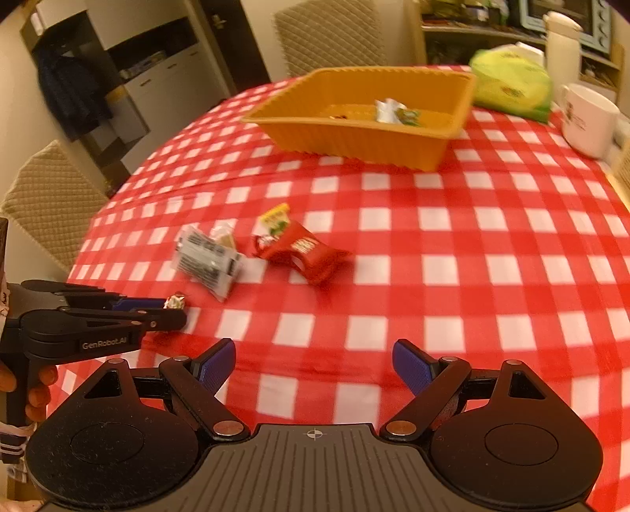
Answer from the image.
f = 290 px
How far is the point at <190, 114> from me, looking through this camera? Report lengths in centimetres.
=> 234.1cm
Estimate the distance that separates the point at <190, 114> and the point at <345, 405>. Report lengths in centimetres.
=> 295.1cm
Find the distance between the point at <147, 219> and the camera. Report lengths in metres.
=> 0.379m
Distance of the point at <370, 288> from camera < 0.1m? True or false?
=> false
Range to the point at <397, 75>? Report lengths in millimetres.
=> 355mm
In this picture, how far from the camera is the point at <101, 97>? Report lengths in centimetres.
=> 151.7cm
